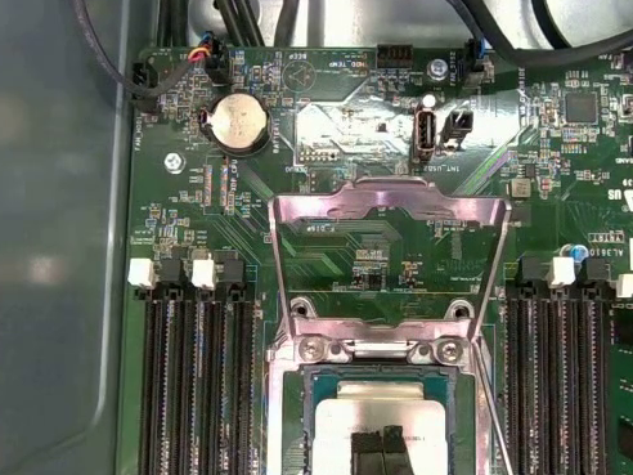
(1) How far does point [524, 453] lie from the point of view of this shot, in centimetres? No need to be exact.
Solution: It's 16cm away.
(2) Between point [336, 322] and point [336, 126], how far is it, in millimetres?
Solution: Somewhere around 70mm.
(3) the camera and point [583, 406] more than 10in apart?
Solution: nope
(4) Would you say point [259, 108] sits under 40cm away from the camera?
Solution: yep
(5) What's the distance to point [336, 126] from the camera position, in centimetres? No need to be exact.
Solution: Looks like 18cm.
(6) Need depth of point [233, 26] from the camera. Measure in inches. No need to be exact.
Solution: It's about 8in away.
